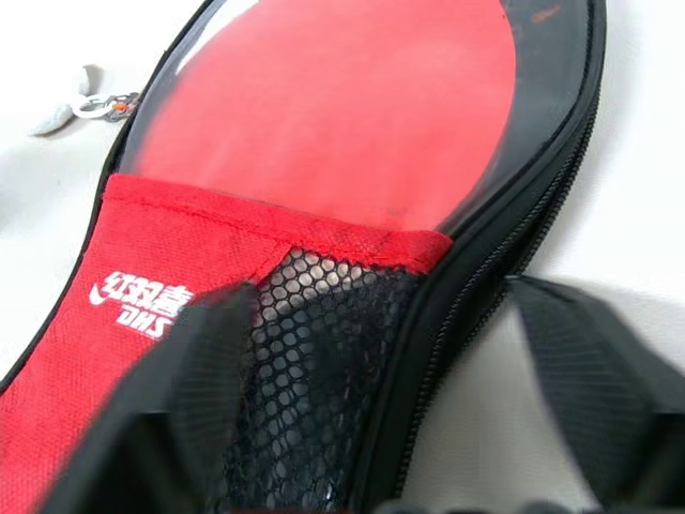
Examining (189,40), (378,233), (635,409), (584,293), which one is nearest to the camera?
(635,409)

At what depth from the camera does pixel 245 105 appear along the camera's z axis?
15.9 cm

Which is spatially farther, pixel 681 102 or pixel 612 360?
pixel 681 102

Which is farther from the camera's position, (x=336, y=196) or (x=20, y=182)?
(x=20, y=182)

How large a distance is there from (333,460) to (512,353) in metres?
0.051

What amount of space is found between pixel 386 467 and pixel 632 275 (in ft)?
0.251

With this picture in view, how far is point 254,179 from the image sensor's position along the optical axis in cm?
13.7

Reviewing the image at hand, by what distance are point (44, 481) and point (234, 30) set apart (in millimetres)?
179

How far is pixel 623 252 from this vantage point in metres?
0.107

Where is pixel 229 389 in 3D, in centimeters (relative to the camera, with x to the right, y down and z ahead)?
(-2.2, 2.7, 8.6)

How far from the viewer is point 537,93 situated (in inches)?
4.88

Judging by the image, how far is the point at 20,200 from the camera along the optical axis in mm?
210

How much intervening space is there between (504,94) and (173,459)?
12.7 centimetres

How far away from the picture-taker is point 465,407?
10.4 cm

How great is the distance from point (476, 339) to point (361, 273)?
0.117 ft

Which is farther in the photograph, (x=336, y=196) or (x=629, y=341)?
(x=336, y=196)

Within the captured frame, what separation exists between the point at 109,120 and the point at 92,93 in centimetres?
3.3

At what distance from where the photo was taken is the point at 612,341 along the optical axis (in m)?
0.069

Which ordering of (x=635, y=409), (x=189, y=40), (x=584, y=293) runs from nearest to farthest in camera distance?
(x=635, y=409) < (x=584, y=293) < (x=189, y=40)

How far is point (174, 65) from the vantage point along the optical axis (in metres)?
0.186

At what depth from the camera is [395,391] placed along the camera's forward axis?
3.85 inches

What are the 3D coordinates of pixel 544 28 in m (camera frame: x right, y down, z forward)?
(0.068, -0.074, 0.136)

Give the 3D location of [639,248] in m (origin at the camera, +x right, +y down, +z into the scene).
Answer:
(0.078, -0.002, 0.107)
